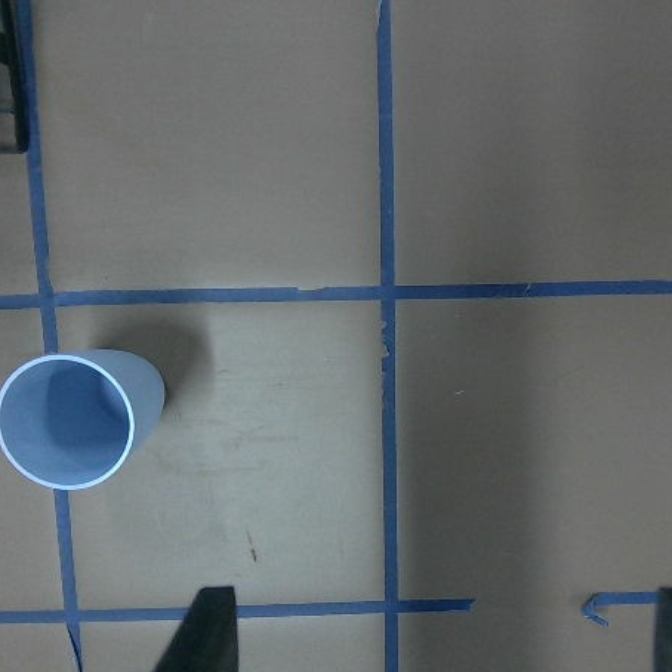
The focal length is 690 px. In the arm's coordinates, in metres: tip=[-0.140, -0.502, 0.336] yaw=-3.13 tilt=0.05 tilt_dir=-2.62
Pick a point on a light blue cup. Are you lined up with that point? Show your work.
Light blue cup: at (73, 410)
Spot straight below the gripper: (389, 394)
Gap right in the image ≈ -0.219 m
Gap up in the image ≈ -0.002 m
Image right, in the arm's axes = (cos(yaw), sin(yaw)) = (cos(-3.13), sin(-3.13)) = (-1.000, -0.012)
Image up, in the arm's axes = (-sin(yaw), cos(yaw)) = (0.012, -1.000)
Move = gap right × image right + gap up × image up = -0.219 × (-1.000, -0.012) + (-0.002) × (0.012, -1.000) = (0.219, 0.005) m
New position = tip + move = (-0.140, -0.502) + (0.219, 0.005) = (0.079, -0.497) m
Length of the move = √(0.219² + 0.005²) = 0.219 m
Lined up (within 0.02 m)? 0.219 ≥ 0.02, so no
